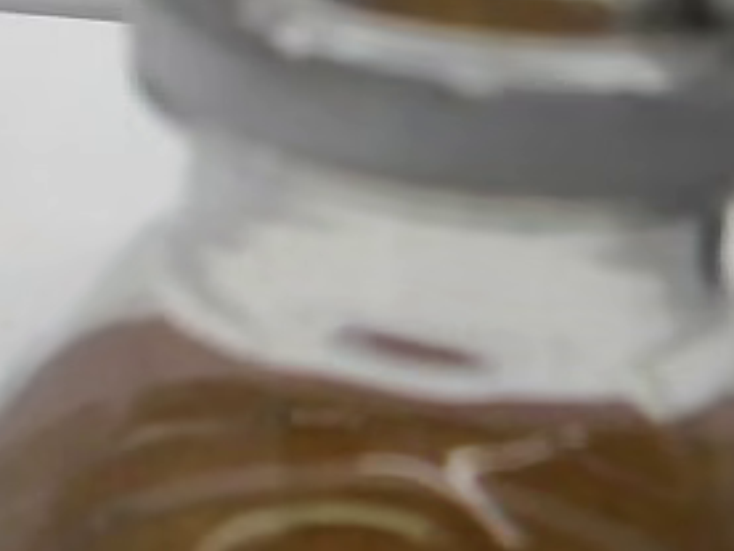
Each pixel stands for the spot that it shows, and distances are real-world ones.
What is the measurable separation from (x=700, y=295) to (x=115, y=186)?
0.738 feet

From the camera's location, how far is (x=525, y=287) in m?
0.439

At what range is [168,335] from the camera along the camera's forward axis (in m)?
0.408

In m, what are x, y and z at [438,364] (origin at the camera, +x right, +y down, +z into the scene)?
(0.022, 0.027, 0.399)

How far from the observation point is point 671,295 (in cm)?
44.0

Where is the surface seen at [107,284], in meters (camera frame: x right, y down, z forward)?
(-0.088, 0.003, 0.439)

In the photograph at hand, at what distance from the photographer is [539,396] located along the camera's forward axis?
38.8 cm

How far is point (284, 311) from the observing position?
423 mm

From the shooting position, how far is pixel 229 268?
445mm

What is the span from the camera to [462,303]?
16.87 inches

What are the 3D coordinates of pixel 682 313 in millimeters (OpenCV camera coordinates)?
(103, 13, 430)

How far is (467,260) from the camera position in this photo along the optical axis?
44.9 centimetres

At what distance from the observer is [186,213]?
0.484 metres

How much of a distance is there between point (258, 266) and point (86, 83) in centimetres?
20.9
